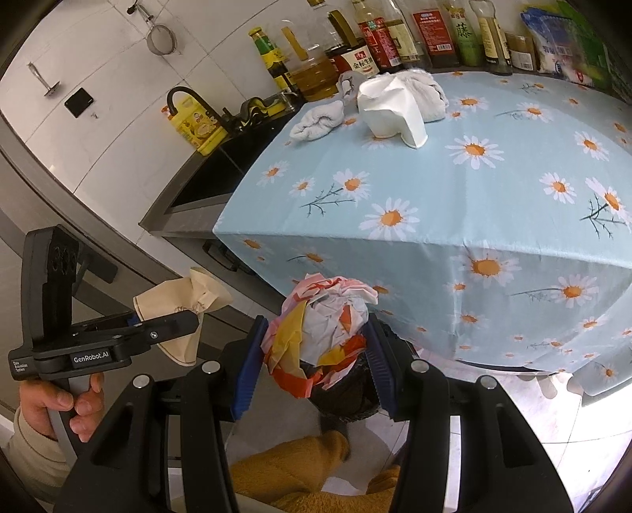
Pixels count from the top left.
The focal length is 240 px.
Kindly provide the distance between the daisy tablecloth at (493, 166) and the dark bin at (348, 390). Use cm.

56.5cm

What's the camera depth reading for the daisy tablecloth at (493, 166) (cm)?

17.8cm

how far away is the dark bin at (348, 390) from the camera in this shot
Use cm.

54.6cm

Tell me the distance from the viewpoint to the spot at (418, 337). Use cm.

45.3cm

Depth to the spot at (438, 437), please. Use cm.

4.3cm

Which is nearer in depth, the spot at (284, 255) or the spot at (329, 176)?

the spot at (329, 176)

